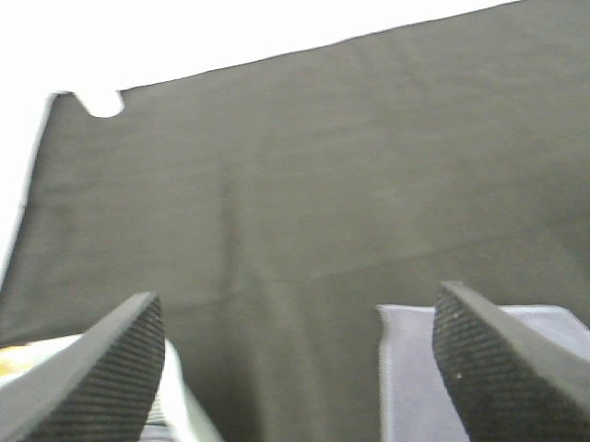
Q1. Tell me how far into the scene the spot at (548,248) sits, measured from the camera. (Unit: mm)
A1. About 572 mm

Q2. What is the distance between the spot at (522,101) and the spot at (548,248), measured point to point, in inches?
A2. About 12.0 in

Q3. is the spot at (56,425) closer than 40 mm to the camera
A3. No

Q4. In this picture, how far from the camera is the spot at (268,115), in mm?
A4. About 855 mm

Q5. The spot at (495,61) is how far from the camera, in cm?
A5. About 85.9 cm

